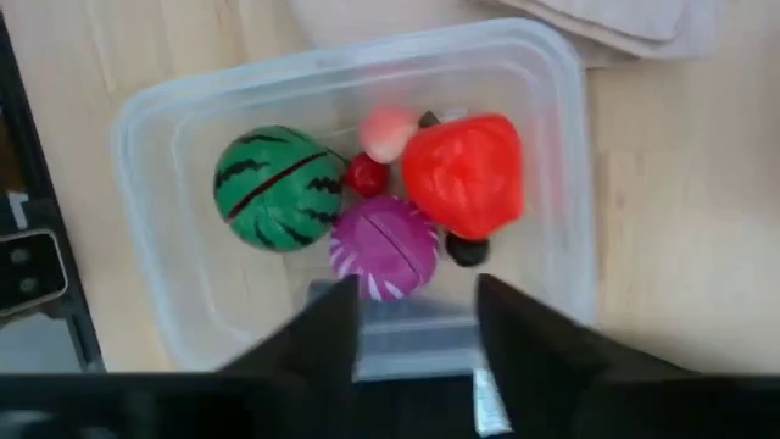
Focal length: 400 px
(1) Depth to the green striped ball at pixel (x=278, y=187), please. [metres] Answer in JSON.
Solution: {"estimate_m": 0.165}
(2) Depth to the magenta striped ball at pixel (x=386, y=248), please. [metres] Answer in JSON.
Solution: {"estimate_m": 0.175}
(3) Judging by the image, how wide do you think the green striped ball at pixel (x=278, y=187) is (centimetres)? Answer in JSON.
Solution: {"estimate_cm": 5.6}
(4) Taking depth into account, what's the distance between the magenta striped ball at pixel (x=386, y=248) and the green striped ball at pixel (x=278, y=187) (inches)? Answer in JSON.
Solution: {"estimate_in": 2.1}
